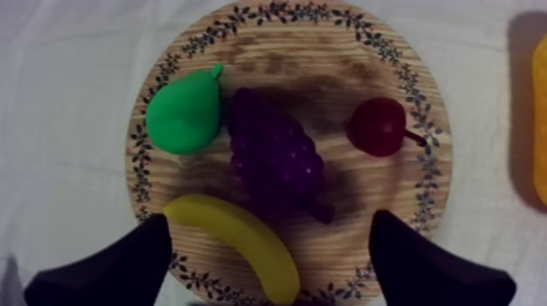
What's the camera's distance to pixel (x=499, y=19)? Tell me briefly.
The distance from the camera to pixel (x=499, y=19) is 25.6 cm.
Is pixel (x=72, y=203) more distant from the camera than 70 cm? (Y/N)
N
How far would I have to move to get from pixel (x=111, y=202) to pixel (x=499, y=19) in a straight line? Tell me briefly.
The vector from pixel (x=111, y=202) to pixel (x=499, y=19) has a length of 45.8 cm.
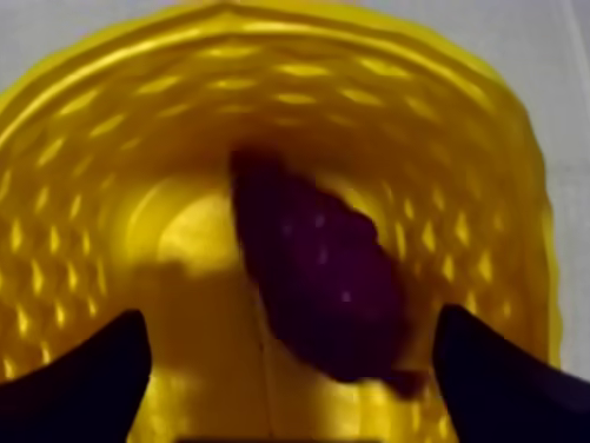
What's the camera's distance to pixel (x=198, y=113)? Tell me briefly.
The distance from the camera to pixel (x=198, y=113) is 17.2 cm.
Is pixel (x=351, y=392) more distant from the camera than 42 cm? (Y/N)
N
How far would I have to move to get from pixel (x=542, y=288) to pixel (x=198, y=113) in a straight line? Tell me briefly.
The vector from pixel (x=542, y=288) to pixel (x=198, y=113) has a length of 13.6 cm.
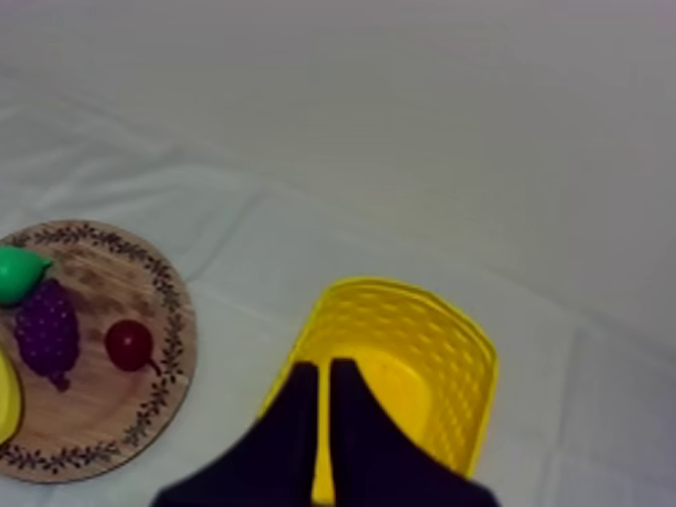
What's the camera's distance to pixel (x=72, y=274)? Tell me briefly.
The distance from the camera to pixel (x=72, y=274) is 53.2 cm.
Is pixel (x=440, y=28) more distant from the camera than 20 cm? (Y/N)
Y
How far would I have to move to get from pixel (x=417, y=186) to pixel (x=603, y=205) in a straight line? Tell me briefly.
The vector from pixel (x=417, y=186) to pixel (x=603, y=205) has a length of 22.7 cm.
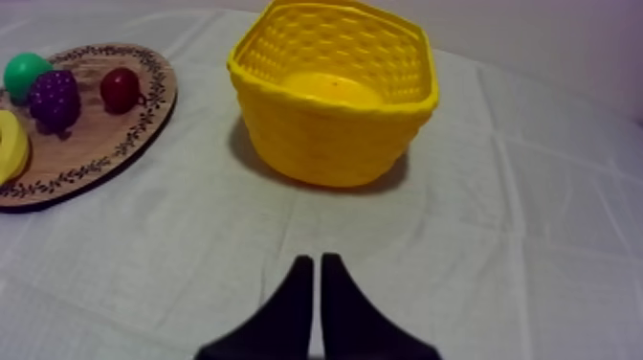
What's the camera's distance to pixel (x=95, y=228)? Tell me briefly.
The distance from the camera to pixel (x=95, y=228) is 27.3 cm.
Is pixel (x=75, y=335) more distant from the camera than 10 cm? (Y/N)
Y
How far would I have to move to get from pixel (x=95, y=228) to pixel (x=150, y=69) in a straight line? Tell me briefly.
The vector from pixel (x=95, y=228) to pixel (x=150, y=69) has a length of 24.1 cm.
